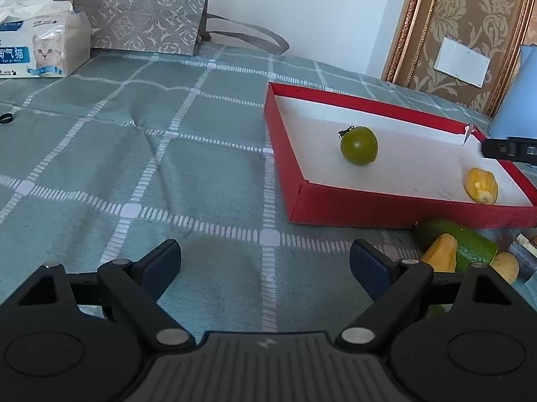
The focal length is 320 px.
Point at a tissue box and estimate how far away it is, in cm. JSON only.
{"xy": [50, 46], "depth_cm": 30.2}
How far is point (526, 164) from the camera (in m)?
0.466
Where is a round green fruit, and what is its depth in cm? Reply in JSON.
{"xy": [357, 141], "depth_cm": 27.5}
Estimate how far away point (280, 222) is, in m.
0.211
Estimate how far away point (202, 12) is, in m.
0.440
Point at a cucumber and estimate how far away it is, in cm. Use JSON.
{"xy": [474, 248], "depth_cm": 18.4}
